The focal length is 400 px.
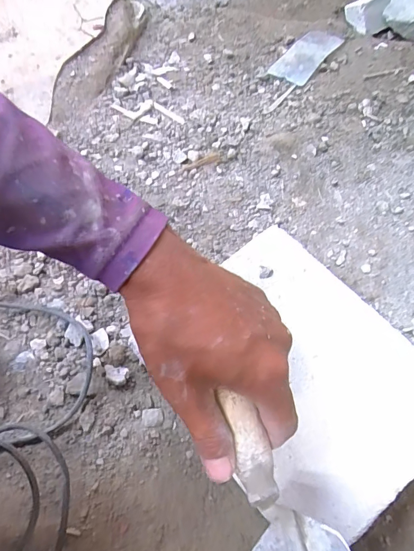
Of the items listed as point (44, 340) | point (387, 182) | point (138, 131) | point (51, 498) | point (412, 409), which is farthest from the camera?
point (138, 131)

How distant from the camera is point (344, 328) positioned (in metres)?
0.37

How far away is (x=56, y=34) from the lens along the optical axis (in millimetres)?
616

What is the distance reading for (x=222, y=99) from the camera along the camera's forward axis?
1.958ft

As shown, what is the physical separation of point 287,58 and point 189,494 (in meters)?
0.63

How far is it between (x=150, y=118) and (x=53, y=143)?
404 millimetres

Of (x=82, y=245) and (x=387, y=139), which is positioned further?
(x=387, y=139)

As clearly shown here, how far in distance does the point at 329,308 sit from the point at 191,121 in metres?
0.35

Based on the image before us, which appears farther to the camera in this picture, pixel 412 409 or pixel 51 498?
pixel 51 498

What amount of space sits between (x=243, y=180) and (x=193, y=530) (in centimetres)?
40.9

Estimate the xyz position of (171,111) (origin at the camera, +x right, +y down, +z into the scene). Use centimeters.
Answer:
(-5.4, -24.9, 59.8)

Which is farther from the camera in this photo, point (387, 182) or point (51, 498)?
point (387, 182)

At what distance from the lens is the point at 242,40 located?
660mm

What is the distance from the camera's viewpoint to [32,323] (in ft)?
1.55

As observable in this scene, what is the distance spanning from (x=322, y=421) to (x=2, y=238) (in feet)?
0.93

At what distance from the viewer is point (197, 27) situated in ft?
2.23

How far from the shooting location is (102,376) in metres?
0.44

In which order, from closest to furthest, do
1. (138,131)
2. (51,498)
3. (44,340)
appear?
(51,498), (44,340), (138,131)

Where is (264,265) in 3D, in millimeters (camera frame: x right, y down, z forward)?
(58, -10, 399)

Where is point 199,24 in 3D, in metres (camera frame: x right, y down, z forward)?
(-0.012, -0.435, 0.682)

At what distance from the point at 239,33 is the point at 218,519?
0.70m

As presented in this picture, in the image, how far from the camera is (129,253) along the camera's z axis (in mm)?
210

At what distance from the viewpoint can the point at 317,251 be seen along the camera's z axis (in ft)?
1.59
